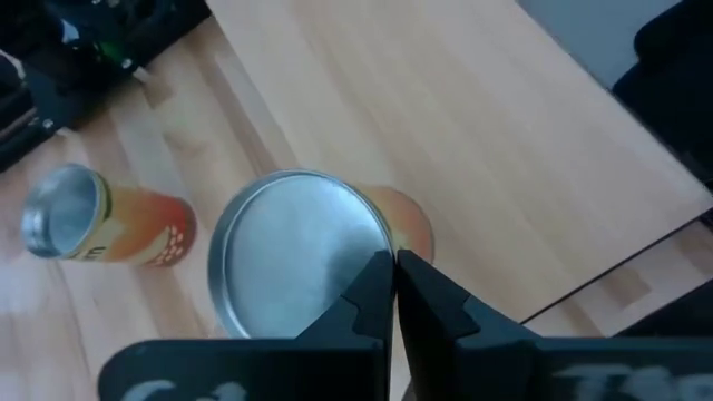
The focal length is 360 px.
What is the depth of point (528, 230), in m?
0.219
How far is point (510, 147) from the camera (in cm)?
23.3
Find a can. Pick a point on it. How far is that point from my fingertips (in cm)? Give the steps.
Where the fingertips would meet: pixel (393, 267), depth: about 11.0 cm
Can: pixel (95, 221), depth: about 23.7 cm
Ahead = object depth - fingertip depth = 23.7 - 11.0 = 12.7 cm
Right of the fingertips: about -18.6 cm
Down from the fingertips: about -0.8 cm
Total distance = sqrt(ahead^2 + right^2 + down^2) = sqrt(12.7^2 + (-18.6)^2 + (-0.8)^2) = 22.5 cm
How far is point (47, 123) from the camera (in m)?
0.372
